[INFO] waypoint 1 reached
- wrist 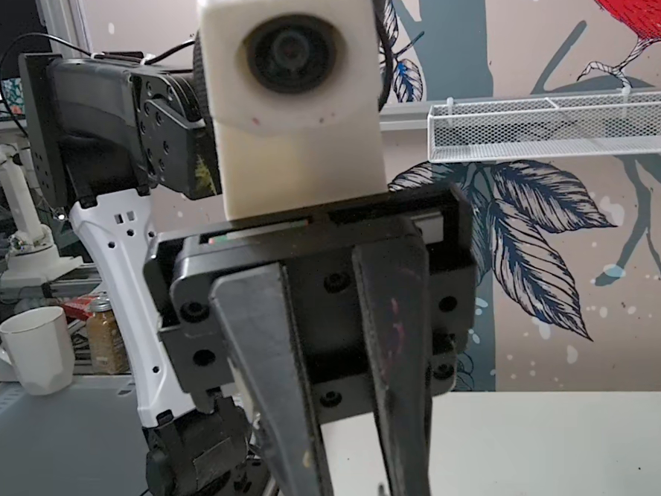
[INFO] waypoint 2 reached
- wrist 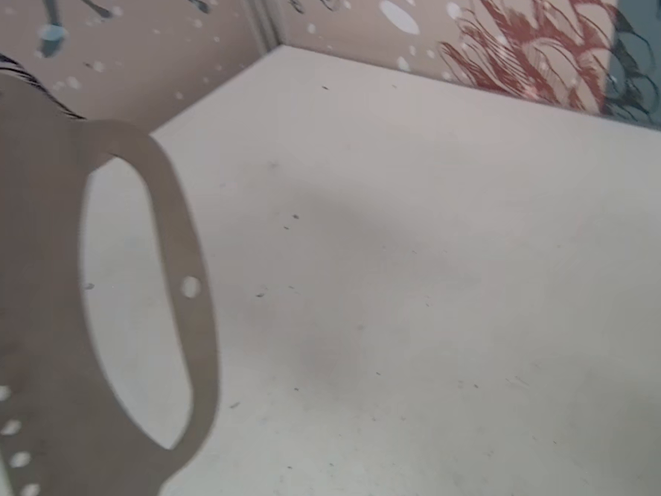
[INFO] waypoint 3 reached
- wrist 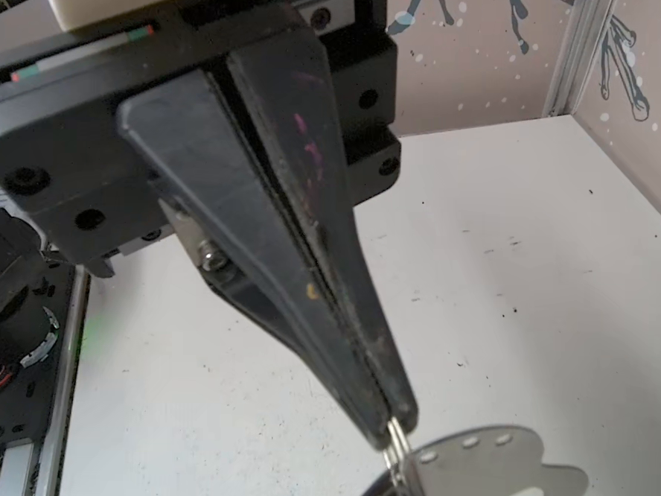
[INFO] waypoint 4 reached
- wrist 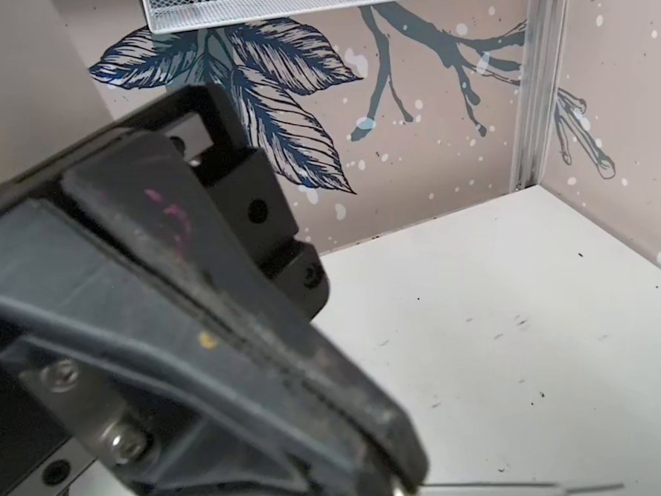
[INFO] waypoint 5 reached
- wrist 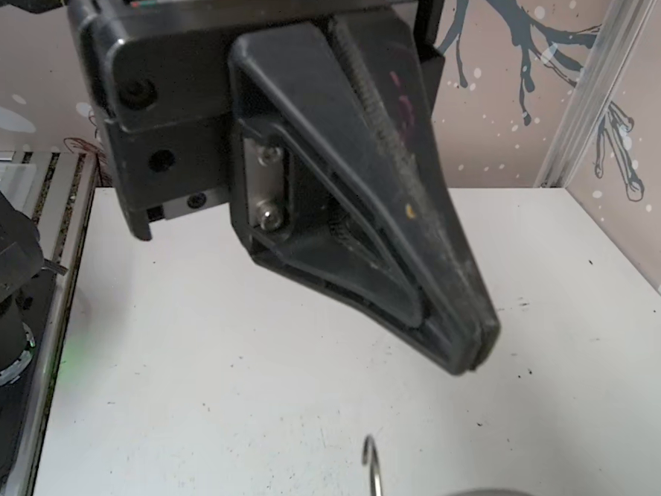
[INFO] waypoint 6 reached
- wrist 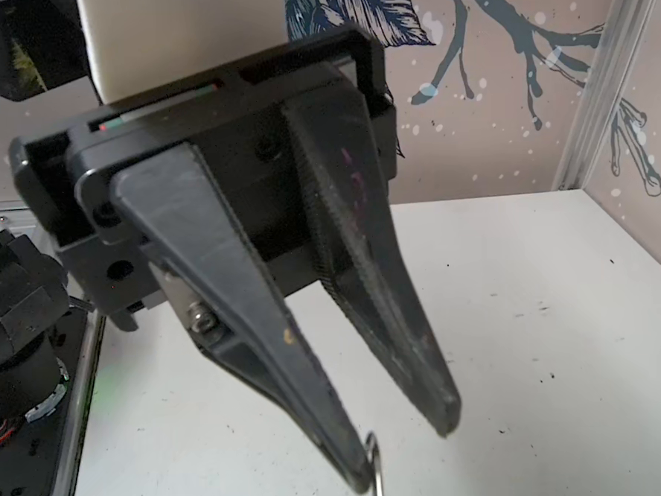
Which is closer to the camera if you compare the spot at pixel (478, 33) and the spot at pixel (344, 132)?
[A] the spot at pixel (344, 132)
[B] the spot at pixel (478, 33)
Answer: A
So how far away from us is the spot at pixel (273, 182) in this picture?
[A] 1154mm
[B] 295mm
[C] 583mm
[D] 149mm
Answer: D
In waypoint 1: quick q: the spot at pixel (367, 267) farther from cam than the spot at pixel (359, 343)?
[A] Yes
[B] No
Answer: B
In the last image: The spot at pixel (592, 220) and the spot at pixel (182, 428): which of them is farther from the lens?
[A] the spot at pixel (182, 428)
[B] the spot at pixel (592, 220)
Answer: B
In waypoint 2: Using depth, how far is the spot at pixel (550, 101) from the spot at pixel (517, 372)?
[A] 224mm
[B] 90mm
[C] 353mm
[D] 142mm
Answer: C
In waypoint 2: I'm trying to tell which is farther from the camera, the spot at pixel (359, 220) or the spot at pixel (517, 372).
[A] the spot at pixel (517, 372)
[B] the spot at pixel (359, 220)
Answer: B
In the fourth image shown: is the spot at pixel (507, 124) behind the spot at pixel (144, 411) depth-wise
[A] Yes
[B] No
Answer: A
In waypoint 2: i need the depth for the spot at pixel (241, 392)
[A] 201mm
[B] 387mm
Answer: B
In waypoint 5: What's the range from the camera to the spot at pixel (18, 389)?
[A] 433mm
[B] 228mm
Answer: A
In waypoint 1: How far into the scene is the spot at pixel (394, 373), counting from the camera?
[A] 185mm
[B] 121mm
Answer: B
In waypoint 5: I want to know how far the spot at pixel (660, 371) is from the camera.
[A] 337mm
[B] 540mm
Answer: B
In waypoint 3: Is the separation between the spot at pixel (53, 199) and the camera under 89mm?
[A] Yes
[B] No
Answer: B
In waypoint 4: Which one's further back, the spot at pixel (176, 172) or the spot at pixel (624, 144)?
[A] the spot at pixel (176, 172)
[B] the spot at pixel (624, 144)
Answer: B
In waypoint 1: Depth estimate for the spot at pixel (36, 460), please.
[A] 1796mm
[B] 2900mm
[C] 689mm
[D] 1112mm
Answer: C
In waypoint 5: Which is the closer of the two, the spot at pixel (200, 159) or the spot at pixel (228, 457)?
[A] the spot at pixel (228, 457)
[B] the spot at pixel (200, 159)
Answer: B
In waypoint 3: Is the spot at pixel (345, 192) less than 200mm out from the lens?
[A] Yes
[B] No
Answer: A
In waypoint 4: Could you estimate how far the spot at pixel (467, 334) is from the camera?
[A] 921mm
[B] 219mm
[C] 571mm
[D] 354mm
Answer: C
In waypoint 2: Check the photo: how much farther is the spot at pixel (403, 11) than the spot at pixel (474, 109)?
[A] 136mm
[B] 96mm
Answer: B
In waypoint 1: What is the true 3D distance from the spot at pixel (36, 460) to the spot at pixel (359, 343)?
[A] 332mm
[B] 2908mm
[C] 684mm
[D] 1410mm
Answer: C
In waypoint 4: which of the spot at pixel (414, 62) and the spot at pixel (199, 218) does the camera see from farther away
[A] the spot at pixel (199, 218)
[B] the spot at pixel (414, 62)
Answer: B
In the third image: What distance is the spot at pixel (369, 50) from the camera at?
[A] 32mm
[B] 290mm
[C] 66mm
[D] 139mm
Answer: D
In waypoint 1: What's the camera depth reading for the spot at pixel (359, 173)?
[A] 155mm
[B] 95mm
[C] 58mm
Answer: A
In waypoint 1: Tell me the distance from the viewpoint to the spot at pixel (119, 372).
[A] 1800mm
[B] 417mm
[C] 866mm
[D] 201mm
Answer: C
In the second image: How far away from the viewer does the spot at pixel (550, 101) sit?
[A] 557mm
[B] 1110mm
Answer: A
